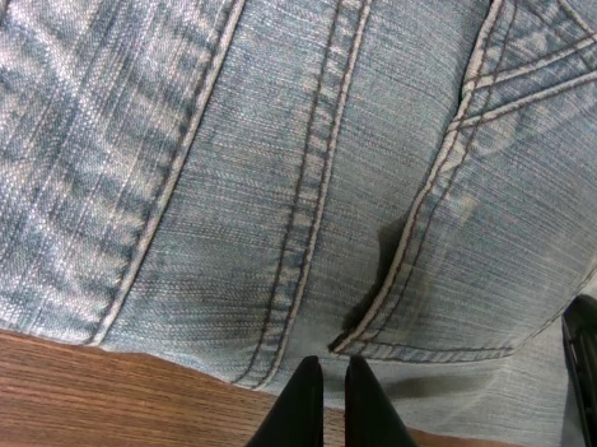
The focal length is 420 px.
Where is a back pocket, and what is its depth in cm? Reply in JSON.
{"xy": [528, 195], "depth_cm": 14.5}
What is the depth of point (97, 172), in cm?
8.6
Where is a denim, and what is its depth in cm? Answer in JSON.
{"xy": [256, 184], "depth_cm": 10.4}
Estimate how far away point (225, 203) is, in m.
0.101
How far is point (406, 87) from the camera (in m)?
0.115
